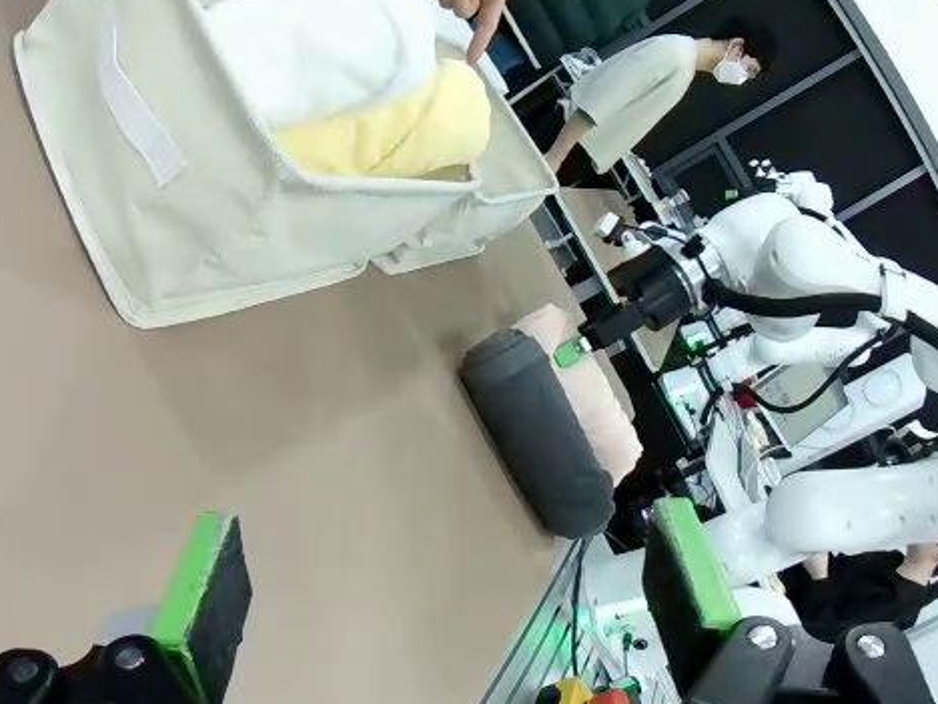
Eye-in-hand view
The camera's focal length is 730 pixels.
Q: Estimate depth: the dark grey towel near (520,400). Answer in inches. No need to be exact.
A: The range from the camera to the dark grey towel near (520,400) is 25in.
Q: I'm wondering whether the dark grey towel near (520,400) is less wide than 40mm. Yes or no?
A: no
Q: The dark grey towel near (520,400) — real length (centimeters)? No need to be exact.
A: The real-world length of the dark grey towel near (520,400) comes to approximately 21cm.
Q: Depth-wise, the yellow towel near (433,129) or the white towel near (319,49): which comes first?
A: Checking the yellow towel near (433,129) against the white towel near (319,49), the one with less depth is the white towel.
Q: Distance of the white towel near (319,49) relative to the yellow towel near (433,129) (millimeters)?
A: Between the yellow towel near (433,129) and the white towel near (319,49), the distance is 131mm.
